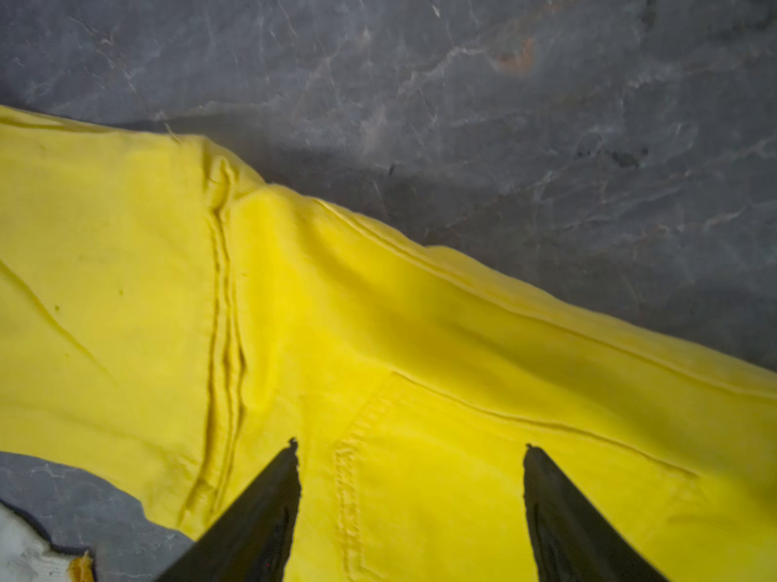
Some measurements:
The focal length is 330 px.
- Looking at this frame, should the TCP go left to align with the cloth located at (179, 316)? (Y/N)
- Y
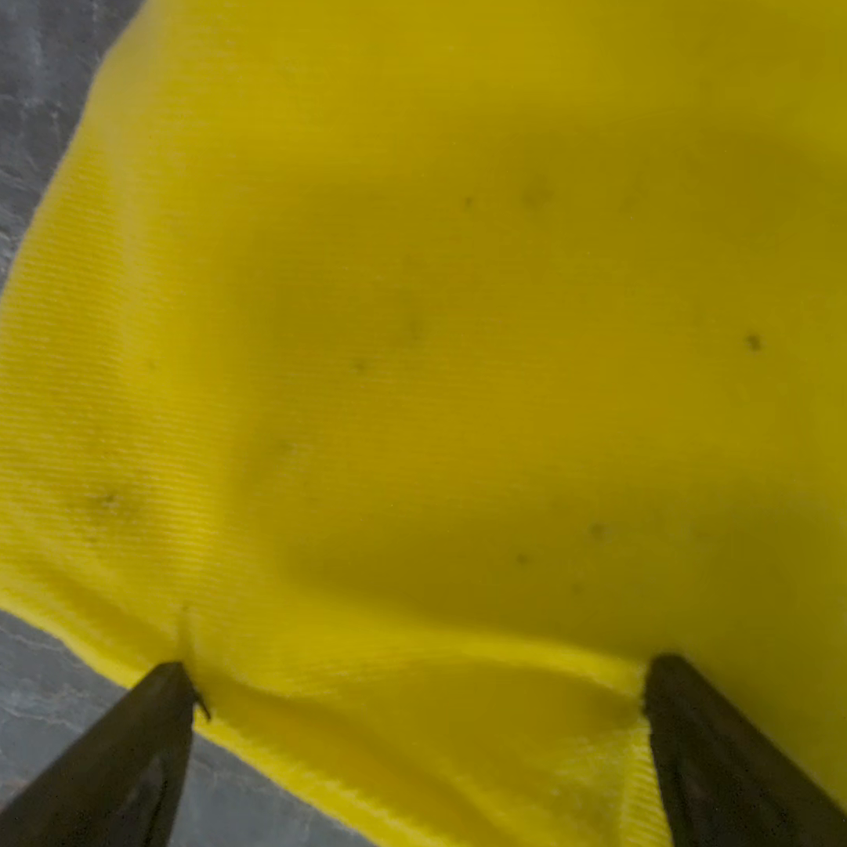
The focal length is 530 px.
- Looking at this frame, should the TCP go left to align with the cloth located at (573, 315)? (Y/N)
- N
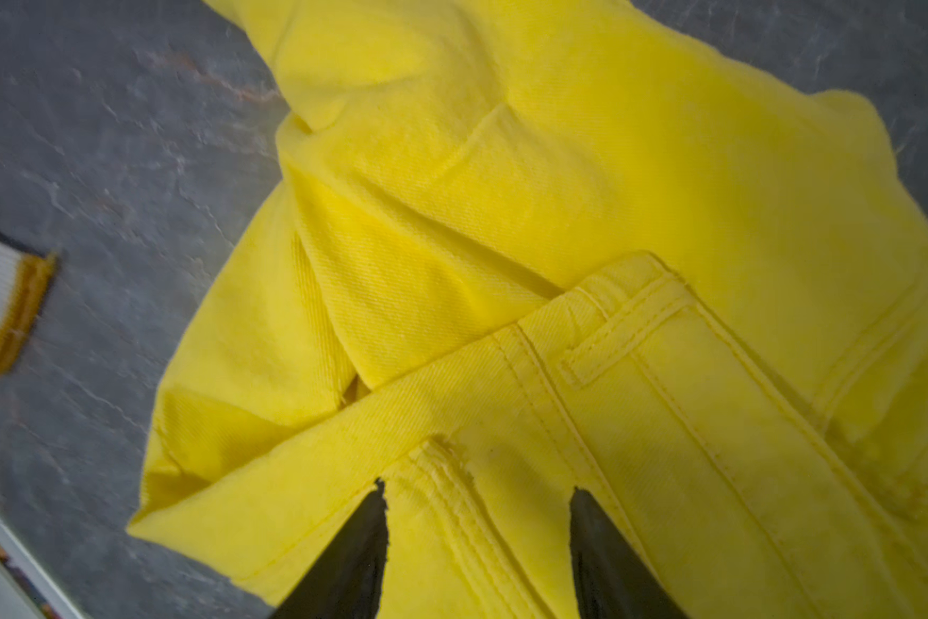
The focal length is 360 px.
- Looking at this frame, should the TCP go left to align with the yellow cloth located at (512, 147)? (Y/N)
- N
